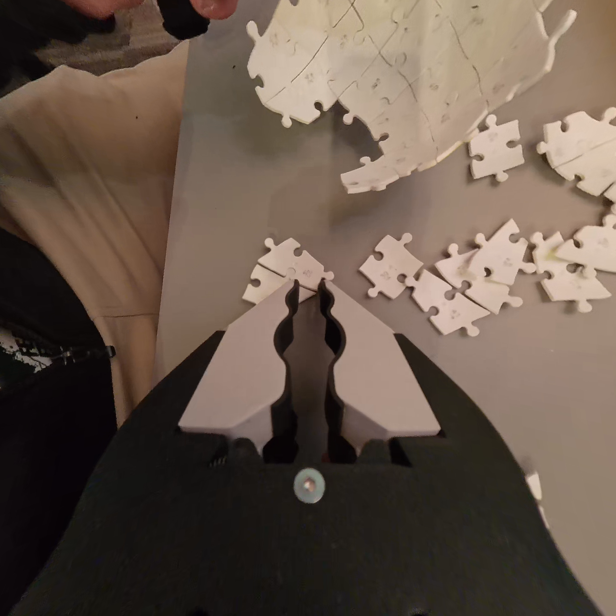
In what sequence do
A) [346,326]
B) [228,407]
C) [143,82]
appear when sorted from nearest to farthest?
[228,407] → [346,326] → [143,82]

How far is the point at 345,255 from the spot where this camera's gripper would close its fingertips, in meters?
0.028

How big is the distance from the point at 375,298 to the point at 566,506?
13.4cm

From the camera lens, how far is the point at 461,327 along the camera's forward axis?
0.140 metres

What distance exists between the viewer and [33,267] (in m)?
0.167

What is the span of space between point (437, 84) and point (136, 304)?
0.793 feet

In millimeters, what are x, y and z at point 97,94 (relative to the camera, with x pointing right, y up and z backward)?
(-190, 193, -233)

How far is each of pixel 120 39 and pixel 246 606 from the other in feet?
5.936

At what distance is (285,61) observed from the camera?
134 millimetres

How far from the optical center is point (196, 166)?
17.9cm

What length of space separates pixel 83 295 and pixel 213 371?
17.2 cm

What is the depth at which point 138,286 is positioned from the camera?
216 mm

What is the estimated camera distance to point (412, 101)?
137 millimetres

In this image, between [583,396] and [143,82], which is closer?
[583,396]

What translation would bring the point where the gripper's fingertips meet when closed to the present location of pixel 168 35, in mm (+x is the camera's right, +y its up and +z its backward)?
(-585, 1125, -930)

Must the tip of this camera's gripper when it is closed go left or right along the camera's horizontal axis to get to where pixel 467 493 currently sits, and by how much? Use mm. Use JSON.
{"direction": "right", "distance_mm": 32}

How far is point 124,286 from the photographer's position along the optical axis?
207 mm

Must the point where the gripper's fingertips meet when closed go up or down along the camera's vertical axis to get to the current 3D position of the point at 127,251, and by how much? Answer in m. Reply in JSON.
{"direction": "up", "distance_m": 0.034}

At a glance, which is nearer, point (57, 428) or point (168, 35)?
point (57, 428)

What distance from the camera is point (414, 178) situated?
0.511 feet

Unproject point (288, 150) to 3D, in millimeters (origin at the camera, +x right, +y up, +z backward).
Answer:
(-13, 104, -170)

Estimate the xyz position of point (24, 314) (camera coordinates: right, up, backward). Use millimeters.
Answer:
(-140, -3, -128)

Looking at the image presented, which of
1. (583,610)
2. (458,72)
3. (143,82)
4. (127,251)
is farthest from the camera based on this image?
(143,82)

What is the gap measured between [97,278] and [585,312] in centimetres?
31.1

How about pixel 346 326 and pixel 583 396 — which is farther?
pixel 583 396

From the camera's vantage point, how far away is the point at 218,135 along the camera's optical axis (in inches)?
7.06

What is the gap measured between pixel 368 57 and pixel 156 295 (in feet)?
0.734
